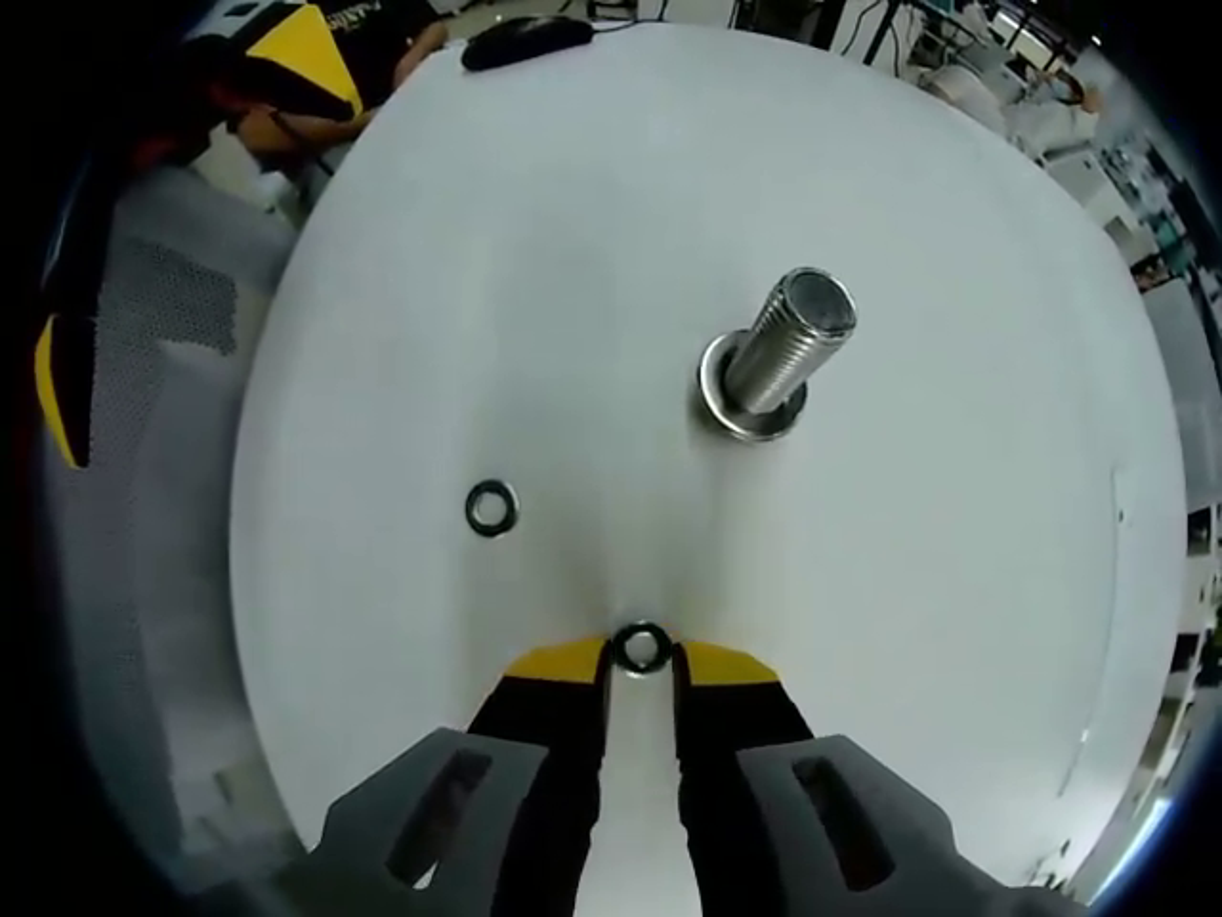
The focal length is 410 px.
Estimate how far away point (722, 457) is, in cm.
13.3
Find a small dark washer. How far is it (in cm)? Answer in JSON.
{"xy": [644, 648], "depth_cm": 12.3}
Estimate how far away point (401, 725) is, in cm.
11.7
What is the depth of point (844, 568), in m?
0.126
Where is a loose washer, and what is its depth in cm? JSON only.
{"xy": [491, 505], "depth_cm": 13.1}
